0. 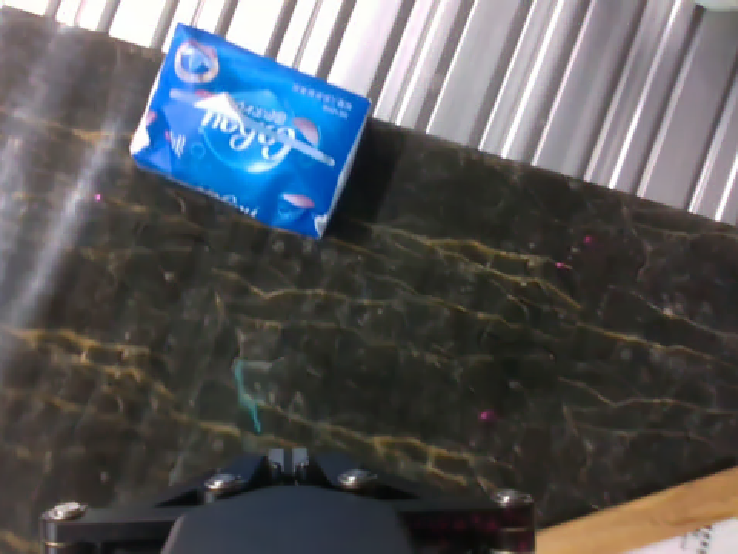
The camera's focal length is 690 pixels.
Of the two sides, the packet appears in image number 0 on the left.
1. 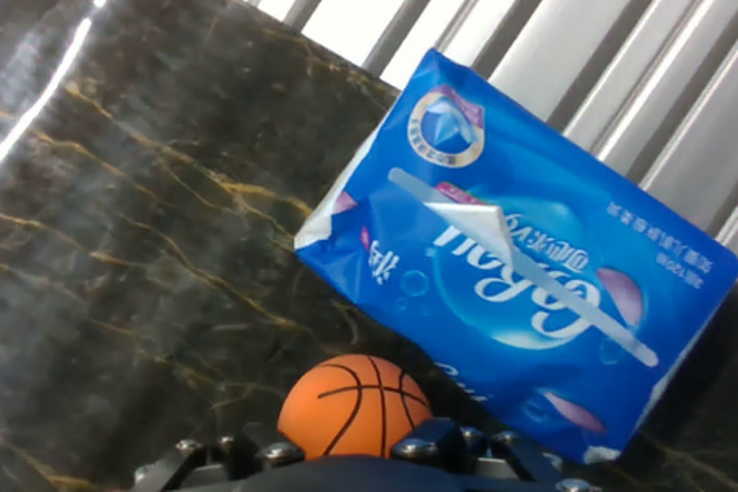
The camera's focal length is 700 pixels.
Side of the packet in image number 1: right.
